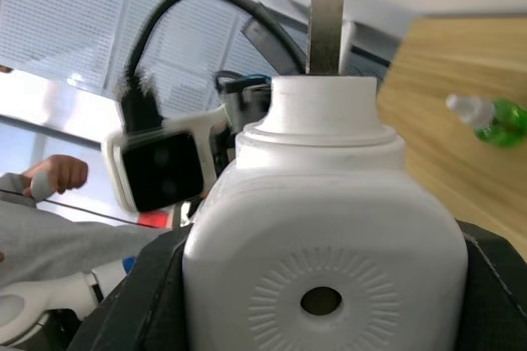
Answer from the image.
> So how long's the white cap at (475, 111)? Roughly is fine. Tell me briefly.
Somewhere around 4 centimetres.
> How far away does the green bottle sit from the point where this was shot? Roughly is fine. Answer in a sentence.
It's 36 centimetres away.
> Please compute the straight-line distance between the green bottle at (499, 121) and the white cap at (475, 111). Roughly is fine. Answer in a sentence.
I'd say 3 centimetres.
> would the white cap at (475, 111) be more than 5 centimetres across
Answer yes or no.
no
